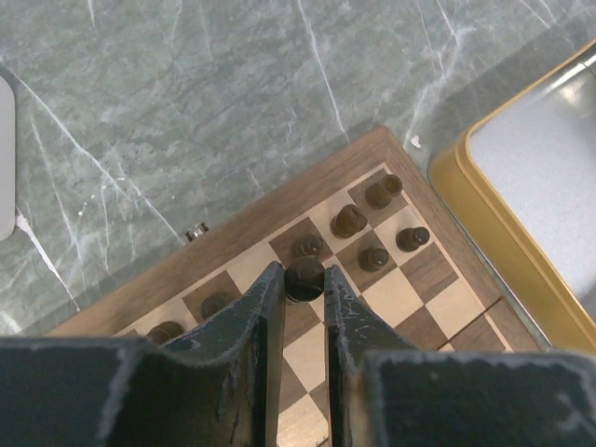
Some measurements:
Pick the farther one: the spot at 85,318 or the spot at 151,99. The spot at 151,99, by depth.
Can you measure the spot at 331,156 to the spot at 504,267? approx 146 mm
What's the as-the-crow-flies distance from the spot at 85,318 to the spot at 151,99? Looks like 151 mm.
